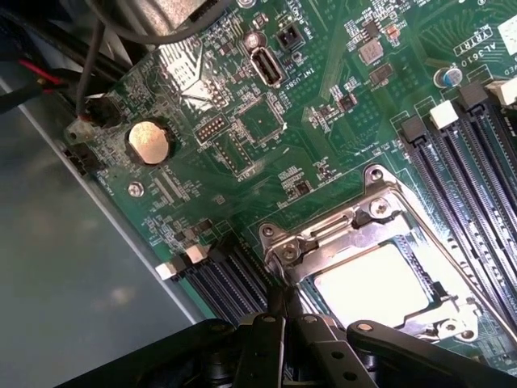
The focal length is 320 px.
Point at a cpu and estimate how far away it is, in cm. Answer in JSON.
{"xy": [372, 281], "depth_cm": 14.6}
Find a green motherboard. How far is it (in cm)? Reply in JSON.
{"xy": [323, 88], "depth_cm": 12.8}
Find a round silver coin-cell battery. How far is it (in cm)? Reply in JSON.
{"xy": [150, 144], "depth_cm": 14.6}
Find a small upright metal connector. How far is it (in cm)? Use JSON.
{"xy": [267, 66], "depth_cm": 11.7}
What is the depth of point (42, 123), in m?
0.153
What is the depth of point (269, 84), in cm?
11.9
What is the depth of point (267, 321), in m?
0.105
